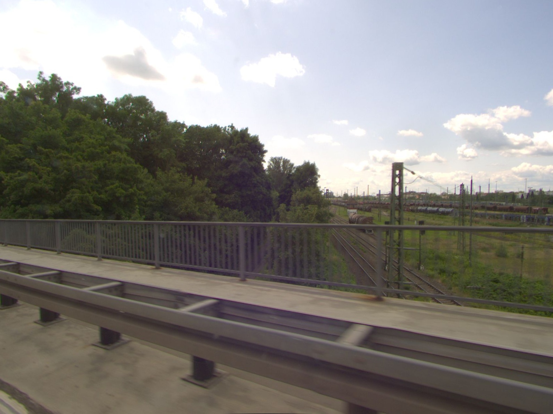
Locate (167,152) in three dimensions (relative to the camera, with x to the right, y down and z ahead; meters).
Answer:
(-13.89, -6.73, 43.01)

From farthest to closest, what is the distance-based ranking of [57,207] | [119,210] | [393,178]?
1. [119,210]
2. [57,207]
3. [393,178]

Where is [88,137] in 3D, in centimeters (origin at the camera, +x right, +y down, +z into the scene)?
(-1443, -516, 2580)

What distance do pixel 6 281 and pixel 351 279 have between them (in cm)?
3870

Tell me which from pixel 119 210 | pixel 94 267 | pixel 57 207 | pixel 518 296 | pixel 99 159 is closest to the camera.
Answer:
pixel 94 267

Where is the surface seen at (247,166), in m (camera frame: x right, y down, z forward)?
(-4.43, -5.92, 51.64)

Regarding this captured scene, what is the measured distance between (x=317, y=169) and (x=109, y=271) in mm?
64986

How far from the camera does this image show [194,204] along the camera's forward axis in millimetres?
31844

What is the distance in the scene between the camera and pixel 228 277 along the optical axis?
43.0m

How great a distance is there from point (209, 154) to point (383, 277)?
3431cm

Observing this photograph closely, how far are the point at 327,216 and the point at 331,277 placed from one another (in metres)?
6.74

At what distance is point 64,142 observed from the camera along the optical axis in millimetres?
26212

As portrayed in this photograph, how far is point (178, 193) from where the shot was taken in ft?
110

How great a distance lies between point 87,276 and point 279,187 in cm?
6638

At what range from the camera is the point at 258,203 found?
2129 inches

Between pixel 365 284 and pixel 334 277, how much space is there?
3.67 metres

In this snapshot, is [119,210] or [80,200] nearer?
[80,200]

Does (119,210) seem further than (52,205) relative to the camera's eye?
Yes

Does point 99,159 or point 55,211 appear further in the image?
point 99,159

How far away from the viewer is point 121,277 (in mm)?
6456

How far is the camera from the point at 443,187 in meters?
14.4

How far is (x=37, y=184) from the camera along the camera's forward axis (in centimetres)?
1834

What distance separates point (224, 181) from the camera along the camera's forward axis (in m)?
53.0
